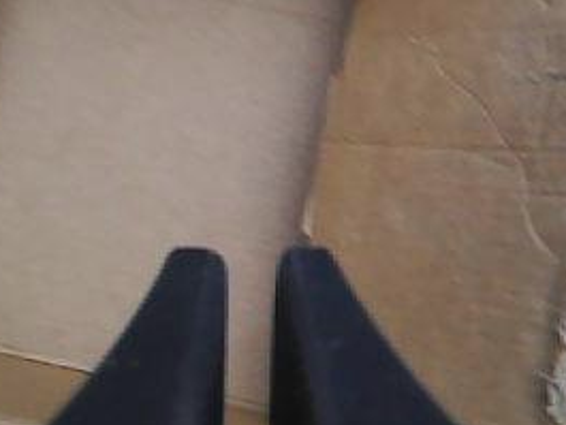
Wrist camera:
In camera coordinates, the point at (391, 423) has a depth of 8.7 cm.
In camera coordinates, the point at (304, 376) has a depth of 9.5 cm.
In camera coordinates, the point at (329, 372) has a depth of 9.4 cm.
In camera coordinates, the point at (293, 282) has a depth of 11.0 cm.
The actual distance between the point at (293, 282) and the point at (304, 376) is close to 1.7 cm.
